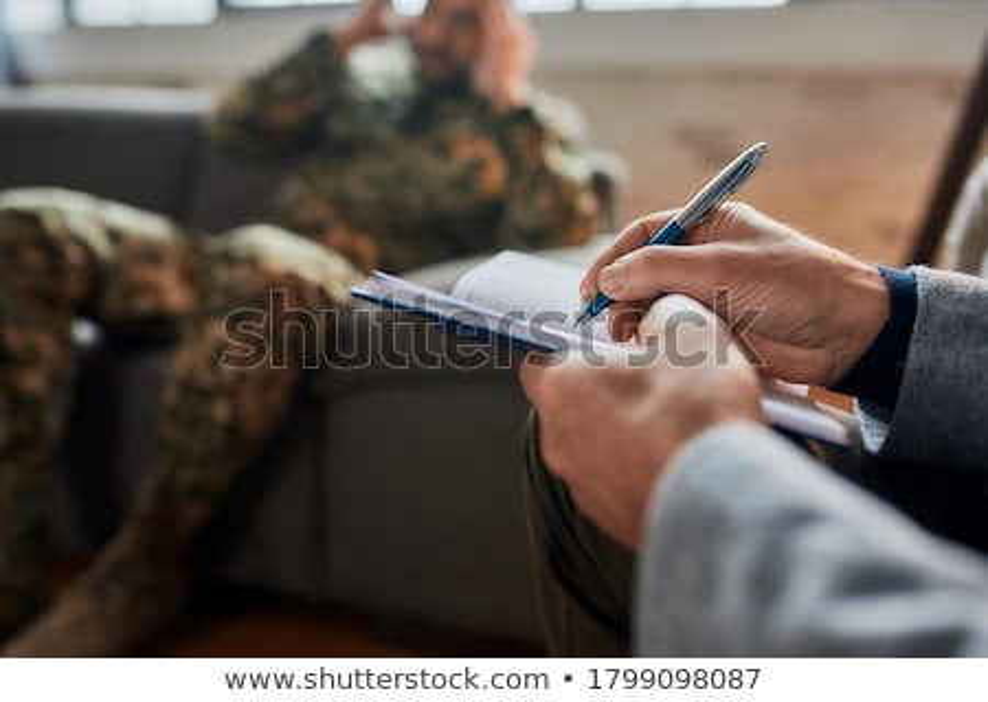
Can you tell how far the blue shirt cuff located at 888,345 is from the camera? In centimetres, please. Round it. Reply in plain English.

The blue shirt cuff located at 888,345 lies at roughly 78 centimetres from the camera.

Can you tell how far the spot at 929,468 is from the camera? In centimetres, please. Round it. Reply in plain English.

The spot at 929,468 lies at roughly 76 centimetres from the camera.

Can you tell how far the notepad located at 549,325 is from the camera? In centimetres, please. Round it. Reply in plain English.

The notepad located at 549,325 lies at roughly 72 centimetres from the camera.

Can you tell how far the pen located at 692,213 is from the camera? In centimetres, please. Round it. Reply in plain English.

The pen located at 692,213 lies at roughly 77 centimetres from the camera.

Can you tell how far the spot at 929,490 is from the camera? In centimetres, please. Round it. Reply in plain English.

The spot at 929,490 lies at roughly 75 centimetres from the camera.

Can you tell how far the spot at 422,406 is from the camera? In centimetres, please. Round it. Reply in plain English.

The spot at 422,406 lies at roughly 116 centimetres from the camera.

